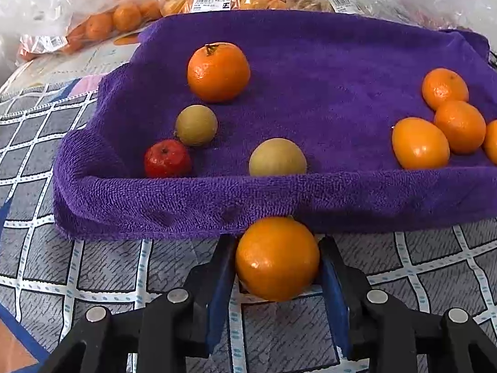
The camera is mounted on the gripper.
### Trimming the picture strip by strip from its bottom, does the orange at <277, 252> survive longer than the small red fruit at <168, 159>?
No

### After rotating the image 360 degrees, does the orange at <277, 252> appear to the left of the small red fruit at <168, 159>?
No

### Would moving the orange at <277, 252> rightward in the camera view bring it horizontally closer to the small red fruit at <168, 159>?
No

